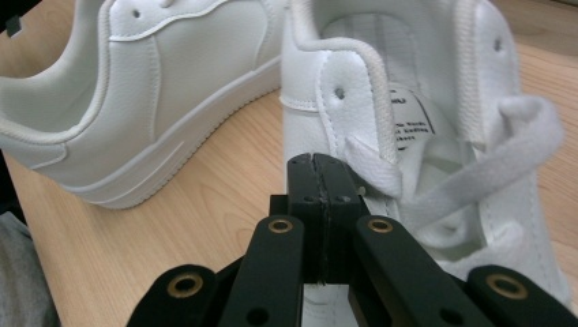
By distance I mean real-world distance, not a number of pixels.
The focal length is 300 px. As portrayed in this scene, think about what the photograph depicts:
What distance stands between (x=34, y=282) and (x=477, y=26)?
0.308 metres

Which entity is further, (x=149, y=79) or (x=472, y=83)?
(x=149, y=79)

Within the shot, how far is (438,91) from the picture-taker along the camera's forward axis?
0.146 meters

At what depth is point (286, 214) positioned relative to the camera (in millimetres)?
86

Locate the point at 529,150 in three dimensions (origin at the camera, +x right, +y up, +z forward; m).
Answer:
(0.072, 0.004, 0.088)

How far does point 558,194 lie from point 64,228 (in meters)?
0.322

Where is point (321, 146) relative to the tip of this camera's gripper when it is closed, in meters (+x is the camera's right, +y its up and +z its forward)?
(0.005, 0.014, 0.012)

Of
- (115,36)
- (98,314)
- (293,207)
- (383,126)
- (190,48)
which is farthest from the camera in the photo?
(98,314)

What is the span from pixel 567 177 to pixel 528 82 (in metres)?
0.062

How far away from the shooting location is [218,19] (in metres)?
0.169

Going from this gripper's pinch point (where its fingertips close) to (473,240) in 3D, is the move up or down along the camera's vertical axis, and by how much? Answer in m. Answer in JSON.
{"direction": "down", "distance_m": 0.022}

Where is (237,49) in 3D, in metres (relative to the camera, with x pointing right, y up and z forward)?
(-0.031, 0.071, 0.185)

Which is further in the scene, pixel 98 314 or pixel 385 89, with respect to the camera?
pixel 98 314

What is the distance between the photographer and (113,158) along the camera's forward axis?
178 mm

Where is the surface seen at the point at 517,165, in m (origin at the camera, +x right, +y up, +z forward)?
(0.070, -0.001, 0.090)

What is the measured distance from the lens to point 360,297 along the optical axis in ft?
0.229

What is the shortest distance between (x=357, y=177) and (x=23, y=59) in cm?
45.8

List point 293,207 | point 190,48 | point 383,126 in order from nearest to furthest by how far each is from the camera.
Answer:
point 293,207 < point 383,126 < point 190,48

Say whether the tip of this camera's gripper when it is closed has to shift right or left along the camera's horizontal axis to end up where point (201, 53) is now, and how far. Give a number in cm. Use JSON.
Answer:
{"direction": "left", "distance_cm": 6.0}

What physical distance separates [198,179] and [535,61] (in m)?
0.231

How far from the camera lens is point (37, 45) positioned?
37.3 centimetres

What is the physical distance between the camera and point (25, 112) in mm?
179

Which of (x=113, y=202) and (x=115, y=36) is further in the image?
(x=113, y=202)

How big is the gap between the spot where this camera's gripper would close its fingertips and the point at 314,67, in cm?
4.3

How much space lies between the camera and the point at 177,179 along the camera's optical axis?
21.9 centimetres

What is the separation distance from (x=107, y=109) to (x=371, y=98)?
0.458ft

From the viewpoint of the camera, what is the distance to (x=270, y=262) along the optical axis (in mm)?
60
